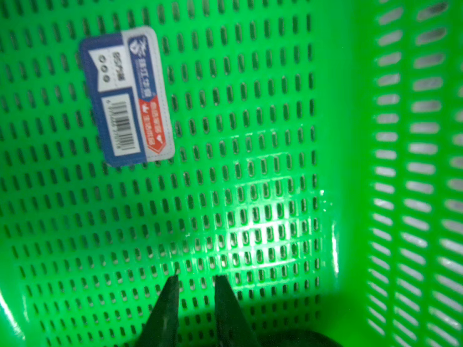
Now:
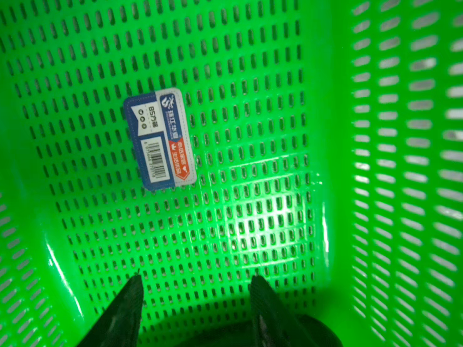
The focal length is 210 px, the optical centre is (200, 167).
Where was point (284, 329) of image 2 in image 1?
on the gripper
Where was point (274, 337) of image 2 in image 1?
on the gripper
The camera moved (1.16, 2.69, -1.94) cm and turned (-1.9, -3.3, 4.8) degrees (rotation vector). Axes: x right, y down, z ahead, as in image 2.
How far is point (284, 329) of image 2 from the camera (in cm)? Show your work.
In image 1: it moves with the camera, so can't triangulate
Estimated depth ≈ 6.3 cm
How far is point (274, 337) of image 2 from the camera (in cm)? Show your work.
In image 1: it moves with the camera, so can't triangulate
Estimated depth ≈ 6.7 cm
